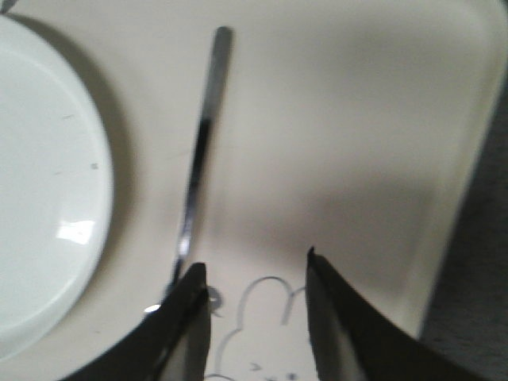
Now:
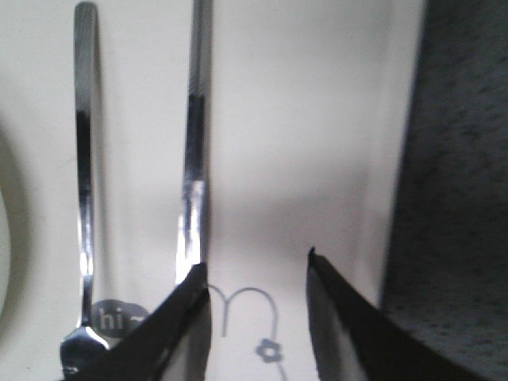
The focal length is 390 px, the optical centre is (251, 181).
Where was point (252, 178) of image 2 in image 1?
[335, 194]
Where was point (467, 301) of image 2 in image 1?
[492, 320]
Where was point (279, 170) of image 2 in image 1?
[359, 191]
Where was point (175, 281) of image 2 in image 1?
[252, 271]
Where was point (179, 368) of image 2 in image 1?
on the gripper
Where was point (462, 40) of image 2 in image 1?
out of view
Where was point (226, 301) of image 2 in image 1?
[293, 294]
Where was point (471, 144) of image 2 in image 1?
out of view
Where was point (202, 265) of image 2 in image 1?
on the gripper
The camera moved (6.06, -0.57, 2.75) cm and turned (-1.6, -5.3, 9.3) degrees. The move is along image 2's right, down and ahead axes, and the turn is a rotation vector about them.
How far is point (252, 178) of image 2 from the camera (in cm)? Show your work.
Same point in image 1: (335, 194)
Lens distortion: small
With the camera's turn undone = (335, 194) rotated by (1.6, 5.3, -9.3) degrees = (374, 166)
Shift in x = 374 - 252 = 122 px
Pixels from centre = 374 - 251 = 123 px
Depth = (focal length * move right - pixels from centre * move ahead) / shift = (390 * 6.06 - 123 * 2.75) / 122 = (2363.4 - 338.25) / 122 = 2025.15 / 122 = 16.6 cm
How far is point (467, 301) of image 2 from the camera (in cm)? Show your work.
Same point in image 1: (492, 320)
Lens distortion: small
With the camera's turn undone = (492, 320) rotated by (1.6, 5.3, -9.3) degrees = (563, 271)
Shift in x = 563 - 467 = 96 px
Pixels from centre = 563 - 251 = 312 px
Depth = (focal length * move right - pixels from centre * move ahead) / shift = (390 * 6.06 - 312 * 2.75) / 96 = (2363.4 - 858) / 96 = 1505.4 / 96 = 15.7 cm
